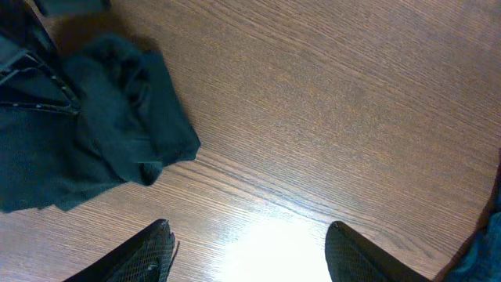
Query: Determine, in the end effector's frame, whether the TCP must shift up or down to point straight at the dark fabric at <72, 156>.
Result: down
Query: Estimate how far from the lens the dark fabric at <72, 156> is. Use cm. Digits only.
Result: 23.8
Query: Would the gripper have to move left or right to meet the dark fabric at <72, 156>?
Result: left
